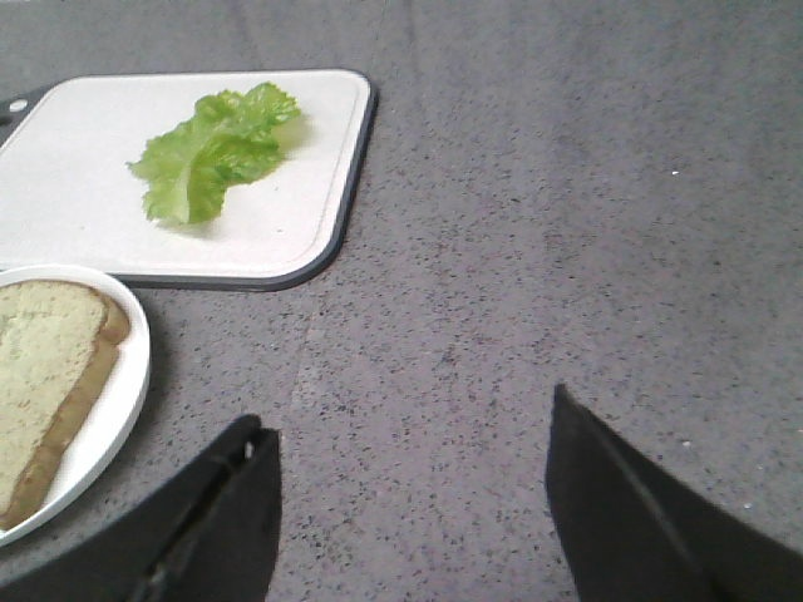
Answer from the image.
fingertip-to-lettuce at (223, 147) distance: 0.382 meters
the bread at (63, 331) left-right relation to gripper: left
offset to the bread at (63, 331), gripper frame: 0.193 meters left / 0.076 meters down / 0.221 meters forward
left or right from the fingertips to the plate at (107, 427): left
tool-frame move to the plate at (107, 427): 0.157 meters left / 0.113 meters down / 0.181 meters forward
